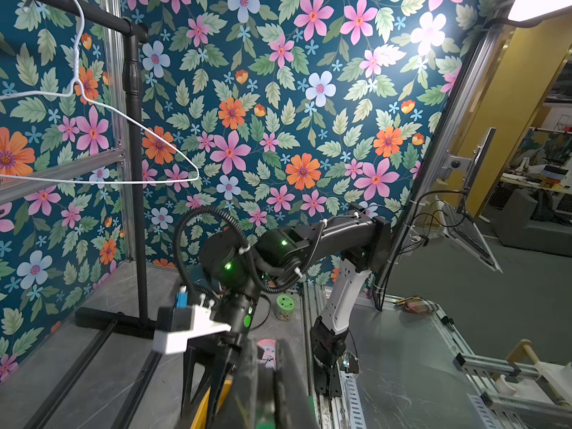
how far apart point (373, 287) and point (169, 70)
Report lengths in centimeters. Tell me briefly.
Approximately 107.6cm.

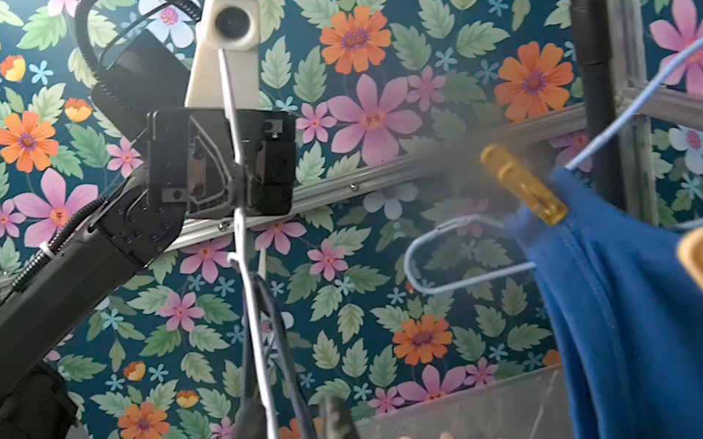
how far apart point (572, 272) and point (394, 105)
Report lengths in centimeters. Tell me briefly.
Approximately 48.8cm.

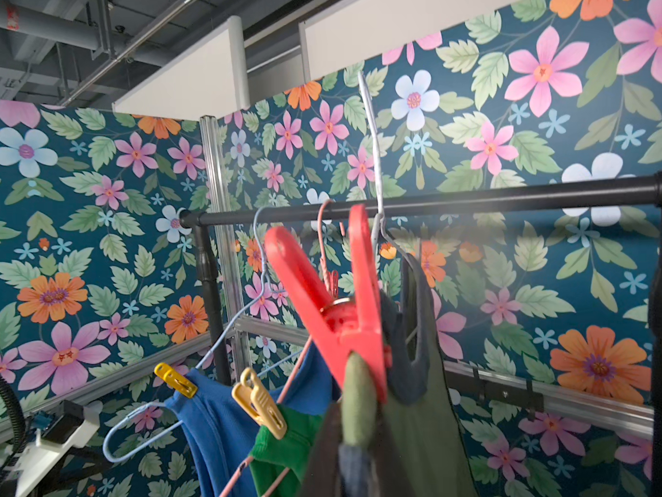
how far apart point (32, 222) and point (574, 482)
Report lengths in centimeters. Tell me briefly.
Approximately 103.4cm.

